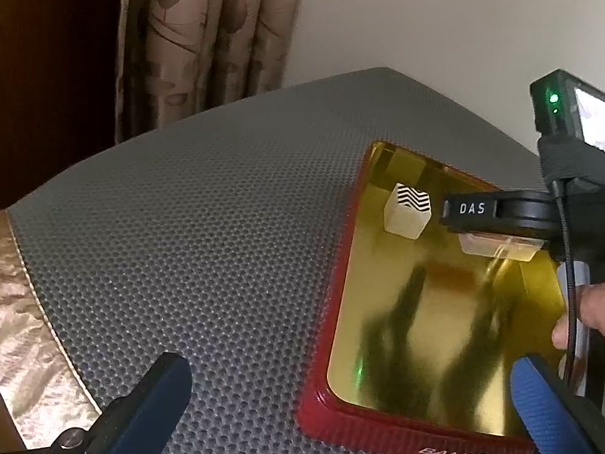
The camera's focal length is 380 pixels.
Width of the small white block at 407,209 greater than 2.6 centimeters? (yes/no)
Yes
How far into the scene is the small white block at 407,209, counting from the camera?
30.8 centimeters
